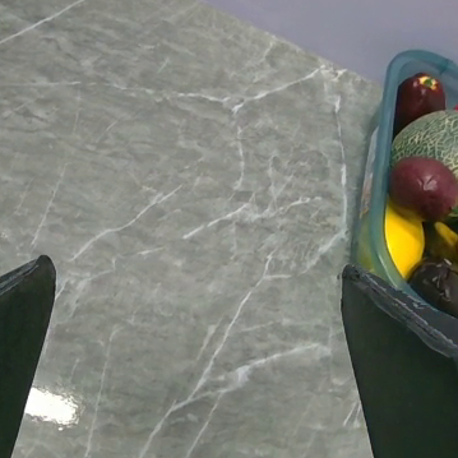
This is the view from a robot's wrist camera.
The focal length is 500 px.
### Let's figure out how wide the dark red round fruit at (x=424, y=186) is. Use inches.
2.5 inches.

